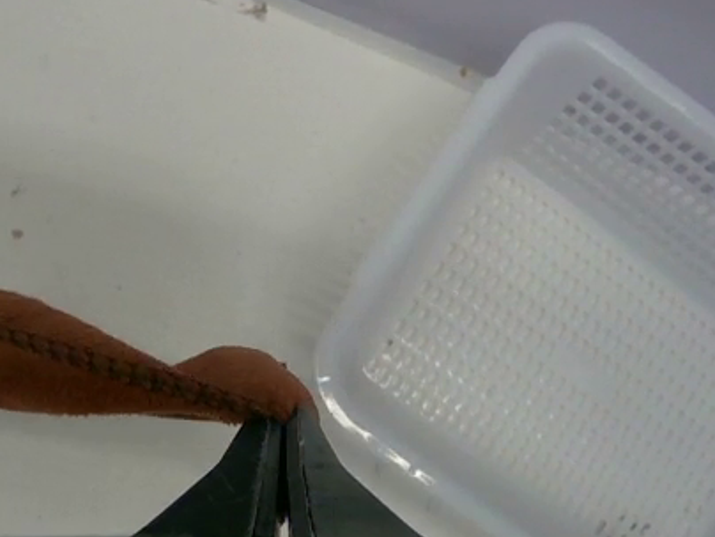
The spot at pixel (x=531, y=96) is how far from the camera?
Its depth is about 44.1 centimeters.
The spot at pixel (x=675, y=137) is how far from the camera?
Its depth is about 43.5 centimeters.
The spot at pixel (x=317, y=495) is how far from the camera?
Its depth is about 8.9 centimeters.
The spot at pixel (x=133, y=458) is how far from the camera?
Its depth is about 41.4 centimeters.
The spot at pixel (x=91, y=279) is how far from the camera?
Its depth is about 42.6 centimeters.
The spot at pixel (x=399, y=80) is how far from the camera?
Its depth is about 49.6 centimeters.
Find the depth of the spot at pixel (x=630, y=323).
About 50.5 centimeters.
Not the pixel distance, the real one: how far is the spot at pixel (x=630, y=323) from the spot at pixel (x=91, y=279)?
That's roughly 36.8 centimeters.
